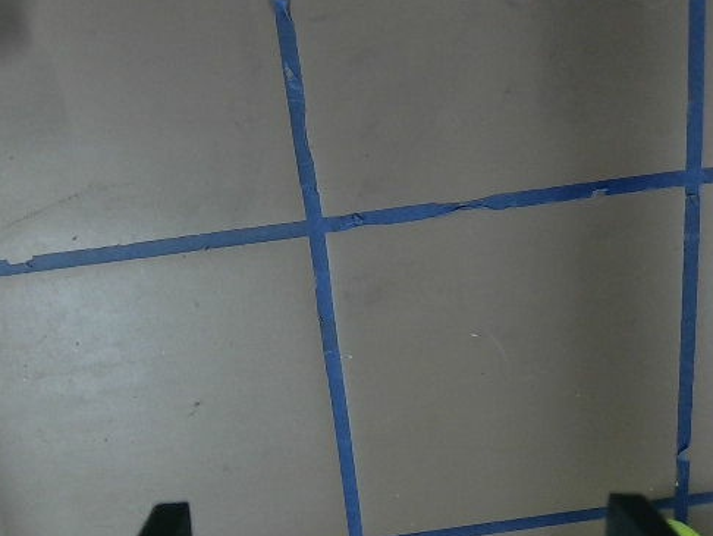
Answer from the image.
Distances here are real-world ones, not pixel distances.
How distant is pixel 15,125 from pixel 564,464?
422mm.
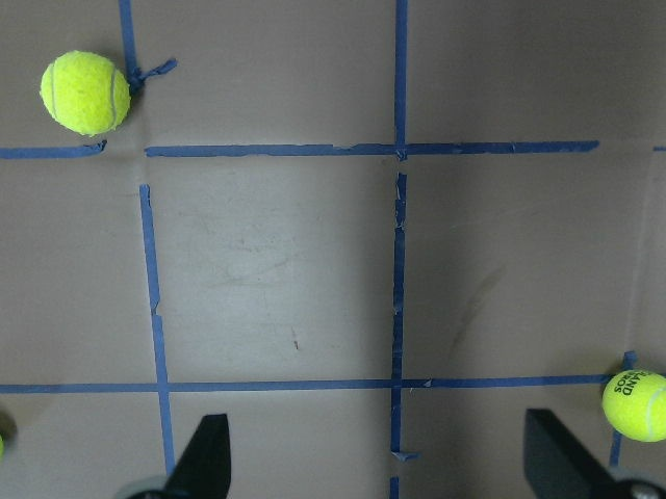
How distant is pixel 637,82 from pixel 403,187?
230mm.
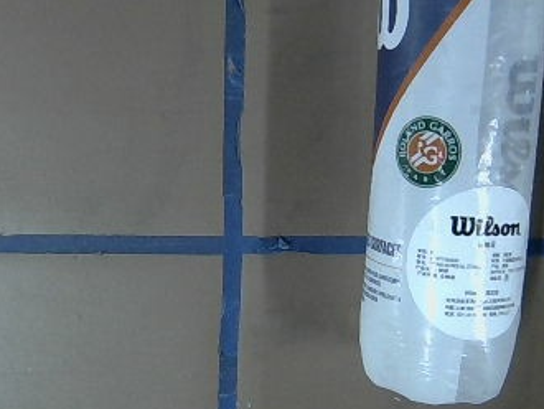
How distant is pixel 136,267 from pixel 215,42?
124mm.
